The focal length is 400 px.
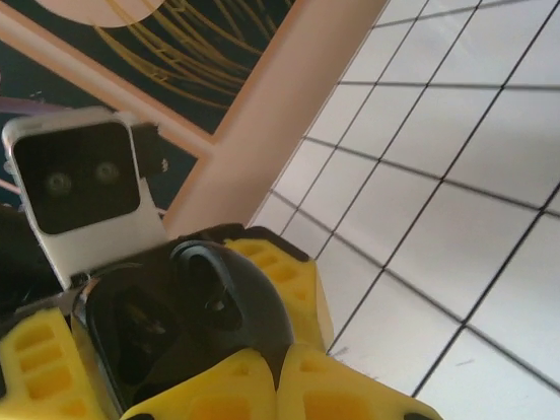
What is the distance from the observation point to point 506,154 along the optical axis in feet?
1.118

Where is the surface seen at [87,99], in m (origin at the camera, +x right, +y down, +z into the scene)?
(-0.282, -0.161, 0.581)

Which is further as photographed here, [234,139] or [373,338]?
[234,139]

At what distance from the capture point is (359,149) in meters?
0.513

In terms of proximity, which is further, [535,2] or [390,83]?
[390,83]

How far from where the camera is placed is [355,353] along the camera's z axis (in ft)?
1.200

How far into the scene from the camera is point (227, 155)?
26.76 inches

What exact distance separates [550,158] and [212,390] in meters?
0.331

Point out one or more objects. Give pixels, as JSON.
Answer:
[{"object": "black charging case", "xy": [188, 316]}]

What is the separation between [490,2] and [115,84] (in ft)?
1.627

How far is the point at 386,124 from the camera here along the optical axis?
0.493m

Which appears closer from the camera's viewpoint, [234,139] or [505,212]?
[505,212]

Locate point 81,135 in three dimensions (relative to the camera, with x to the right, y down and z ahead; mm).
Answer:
(-72, -27, 144)

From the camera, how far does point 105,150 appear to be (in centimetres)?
15.1

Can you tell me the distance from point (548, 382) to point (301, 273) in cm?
19.4

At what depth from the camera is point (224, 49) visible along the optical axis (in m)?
0.632

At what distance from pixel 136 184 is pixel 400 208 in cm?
30.4

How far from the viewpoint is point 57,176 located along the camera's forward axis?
144mm
